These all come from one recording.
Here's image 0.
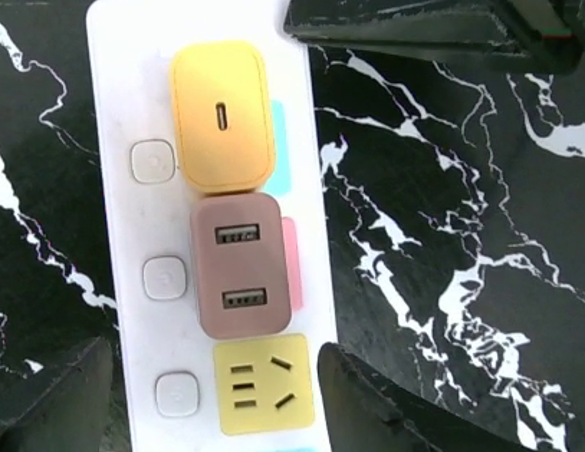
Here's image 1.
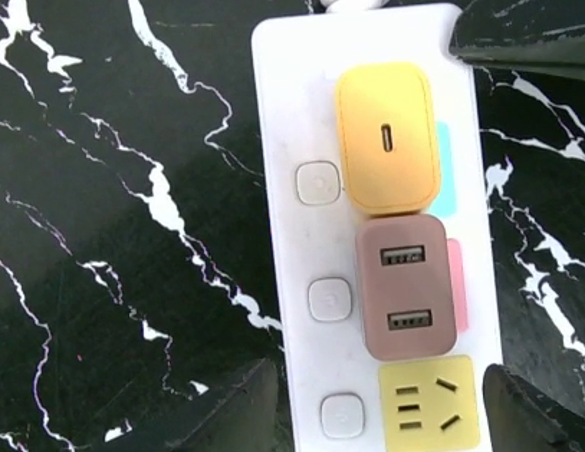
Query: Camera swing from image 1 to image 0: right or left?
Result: right
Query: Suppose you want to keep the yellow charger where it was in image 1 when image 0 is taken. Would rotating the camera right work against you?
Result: yes
